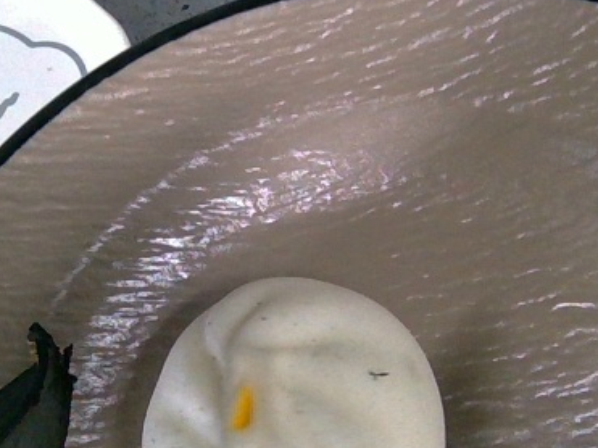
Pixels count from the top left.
| fingertips to the plate near (542, 166) (centimetres) | 8 |
